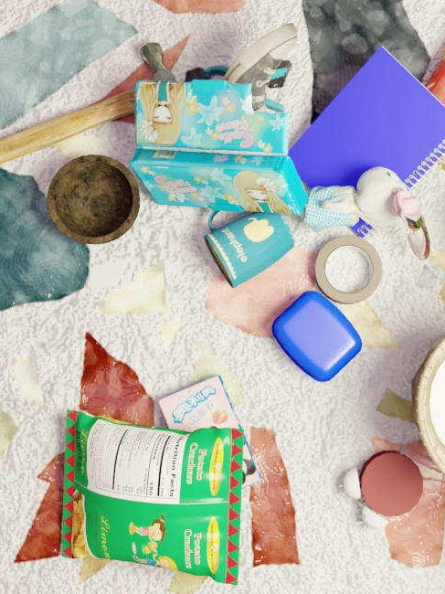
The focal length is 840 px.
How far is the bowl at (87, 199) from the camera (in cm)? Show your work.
Opposite edges: (46, 199), (139, 199)
Physical span ≈ 12.7 cm
Span in the image = 139 - 46 = 93 px
Depth = focal length × physical span / span in the image = 840 × 12.7 / 93 = 114.7 cm
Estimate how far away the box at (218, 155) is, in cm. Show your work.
Opposite edges: (129, 166), (295, 166)
Physical span ≈ 21.3 cm
Span in the image = 295 - 129 = 166 px
Depth = focal length × physical span / span in the image = 840 × 21.3 / 166 = 107.8 cm
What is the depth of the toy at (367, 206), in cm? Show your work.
Opposite edges: (304, 209), (430, 242)
Physical span ≈ 17.6 cm
Span in the image = √((430 - 304)² + (242 - 209)²) = 130 px
Depth = focal length × physical span / span in the image = 840 × 17.6 / 130 = 113.7 cm
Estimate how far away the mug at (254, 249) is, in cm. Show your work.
Opposite edges: (216, 263), (286, 223)
Physical span ≈ 11.0 cm
Span in the image = √((286 - 216)² + (263 - 223)²) = 81 px
Depth = focal length × physical span / span in the image = 840 × 11.0 / 81 = 114.1 cm
